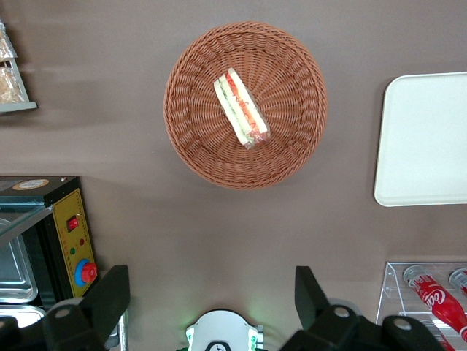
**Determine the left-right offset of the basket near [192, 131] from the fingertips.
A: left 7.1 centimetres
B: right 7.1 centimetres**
A

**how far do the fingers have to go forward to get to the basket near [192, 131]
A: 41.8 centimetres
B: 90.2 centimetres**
A

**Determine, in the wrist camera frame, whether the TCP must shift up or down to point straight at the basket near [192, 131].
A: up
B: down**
A

